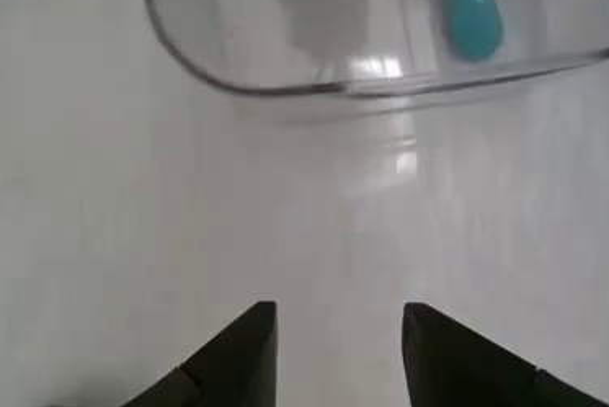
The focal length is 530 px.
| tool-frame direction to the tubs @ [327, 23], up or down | up |
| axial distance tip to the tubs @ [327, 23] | 17.1 cm |
